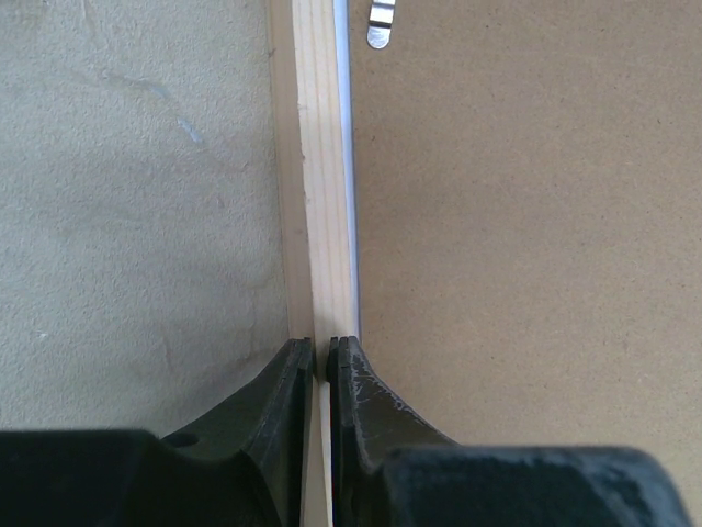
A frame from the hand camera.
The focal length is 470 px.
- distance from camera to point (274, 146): 16 cm
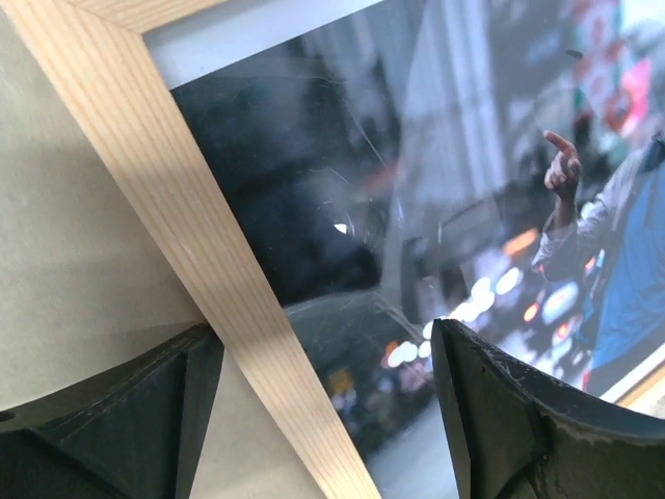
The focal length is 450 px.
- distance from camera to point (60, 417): 7 cm
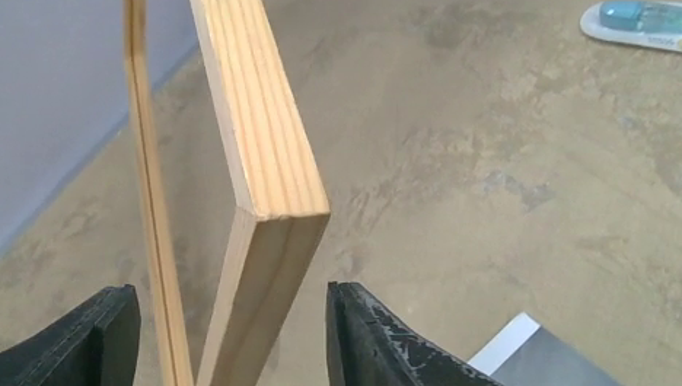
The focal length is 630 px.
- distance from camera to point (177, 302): 48 cm
